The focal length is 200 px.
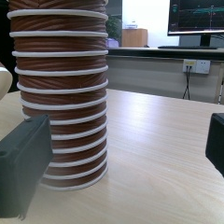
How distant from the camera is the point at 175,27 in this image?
170.2cm

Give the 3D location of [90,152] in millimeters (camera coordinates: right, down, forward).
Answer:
(-21, 39, 193)

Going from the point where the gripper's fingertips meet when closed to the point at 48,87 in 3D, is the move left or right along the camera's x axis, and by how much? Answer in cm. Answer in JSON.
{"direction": "left", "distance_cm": 6.0}

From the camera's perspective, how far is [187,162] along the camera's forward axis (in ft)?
0.798

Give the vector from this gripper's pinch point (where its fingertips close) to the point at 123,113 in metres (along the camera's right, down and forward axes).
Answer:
(0.015, -0.006, 0.305)

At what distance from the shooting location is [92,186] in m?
0.201

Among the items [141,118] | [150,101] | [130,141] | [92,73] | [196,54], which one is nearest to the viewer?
[92,73]

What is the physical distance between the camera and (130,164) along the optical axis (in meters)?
0.237

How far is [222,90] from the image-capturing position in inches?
52.07

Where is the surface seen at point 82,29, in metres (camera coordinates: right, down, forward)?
(-0.023, -0.065, 0.159)

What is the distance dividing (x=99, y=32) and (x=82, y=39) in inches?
0.73

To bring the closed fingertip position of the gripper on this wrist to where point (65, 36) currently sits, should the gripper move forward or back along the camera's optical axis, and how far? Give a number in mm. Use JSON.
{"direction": "forward", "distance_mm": 42}

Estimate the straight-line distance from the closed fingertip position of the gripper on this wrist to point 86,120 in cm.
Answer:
7.4

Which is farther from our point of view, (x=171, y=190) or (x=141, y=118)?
(x=141, y=118)

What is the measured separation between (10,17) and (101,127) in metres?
0.121

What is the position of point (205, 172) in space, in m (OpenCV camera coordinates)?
(0.103, 0.067, 0.221)

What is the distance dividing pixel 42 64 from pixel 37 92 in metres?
0.024

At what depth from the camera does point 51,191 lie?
0.629 feet

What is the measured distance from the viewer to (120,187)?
19.9cm

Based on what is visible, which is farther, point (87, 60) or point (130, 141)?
point (130, 141)

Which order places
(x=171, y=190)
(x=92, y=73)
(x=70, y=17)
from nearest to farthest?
(x=70, y=17), (x=92, y=73), (x=171, y=190)

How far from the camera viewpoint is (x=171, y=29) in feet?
5.667

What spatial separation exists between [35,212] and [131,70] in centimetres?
156.2

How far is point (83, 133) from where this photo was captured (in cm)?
18.2

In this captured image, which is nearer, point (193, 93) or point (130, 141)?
point (130, 141)

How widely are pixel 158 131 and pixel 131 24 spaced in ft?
15.102

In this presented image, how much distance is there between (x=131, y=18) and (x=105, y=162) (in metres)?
4.754
